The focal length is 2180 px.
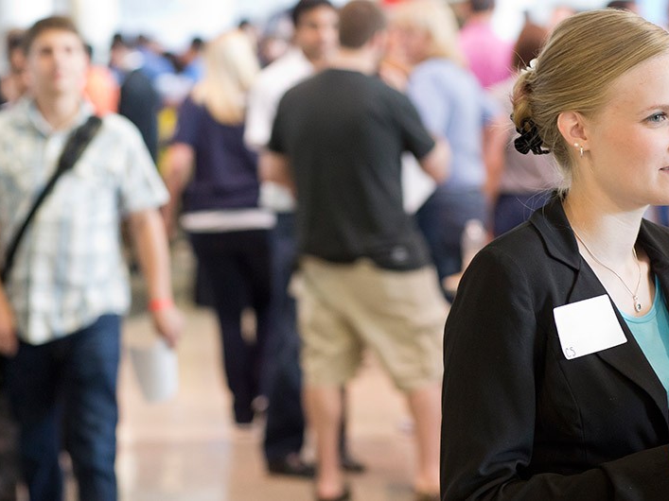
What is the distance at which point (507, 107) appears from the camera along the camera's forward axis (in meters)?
3.56

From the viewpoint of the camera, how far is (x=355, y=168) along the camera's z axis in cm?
730

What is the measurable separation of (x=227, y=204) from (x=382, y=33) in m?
2.38

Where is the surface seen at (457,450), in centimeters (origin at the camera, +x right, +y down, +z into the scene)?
(16, 26, 288)

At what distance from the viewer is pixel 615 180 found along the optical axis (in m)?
3.00

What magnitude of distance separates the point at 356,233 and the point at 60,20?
4.44 feet

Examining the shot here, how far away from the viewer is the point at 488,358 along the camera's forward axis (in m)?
2.84

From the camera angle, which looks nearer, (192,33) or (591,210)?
(591,210)

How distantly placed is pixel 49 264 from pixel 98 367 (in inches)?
13.2

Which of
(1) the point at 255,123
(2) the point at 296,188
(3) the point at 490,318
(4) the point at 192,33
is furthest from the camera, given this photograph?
(4) the point at 192,33

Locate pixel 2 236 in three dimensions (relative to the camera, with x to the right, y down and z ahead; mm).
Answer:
(-989, -41, 6498)

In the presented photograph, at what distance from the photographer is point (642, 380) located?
291cm

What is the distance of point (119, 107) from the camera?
10.2 metres

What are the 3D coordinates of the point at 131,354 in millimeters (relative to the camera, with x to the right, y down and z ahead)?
(-669, 344, 7167)

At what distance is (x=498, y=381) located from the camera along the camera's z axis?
9.30ft

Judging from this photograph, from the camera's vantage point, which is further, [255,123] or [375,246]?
[255,123]

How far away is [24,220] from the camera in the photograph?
6286 mm

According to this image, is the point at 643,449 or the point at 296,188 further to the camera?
the point at 296,188

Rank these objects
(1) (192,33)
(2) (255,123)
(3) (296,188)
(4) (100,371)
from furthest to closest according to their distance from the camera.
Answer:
(1) (192,33), (2) (255,123), (3) (296,188), (4) (100,371)

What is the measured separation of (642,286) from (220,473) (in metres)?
5.84

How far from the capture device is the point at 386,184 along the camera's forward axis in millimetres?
7354

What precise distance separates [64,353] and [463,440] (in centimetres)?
364

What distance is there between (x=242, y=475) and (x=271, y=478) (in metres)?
0.14
